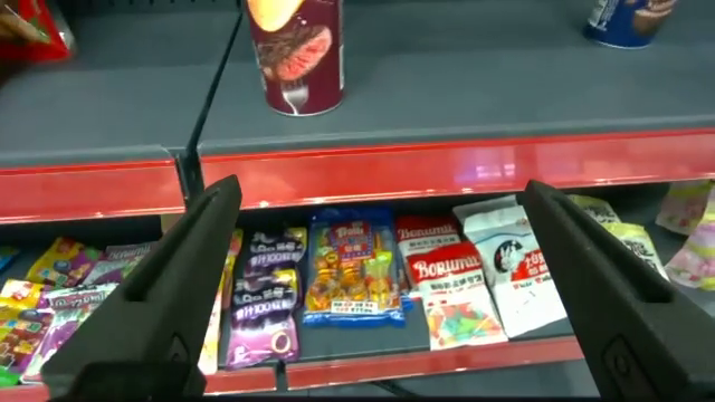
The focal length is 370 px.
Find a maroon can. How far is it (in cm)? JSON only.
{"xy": [296, 26], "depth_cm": 24.0}
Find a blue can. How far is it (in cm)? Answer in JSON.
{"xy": [623, 24], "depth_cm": 36.1}
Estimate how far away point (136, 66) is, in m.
0.345
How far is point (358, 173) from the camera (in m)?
0.265
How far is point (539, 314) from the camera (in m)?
0.594
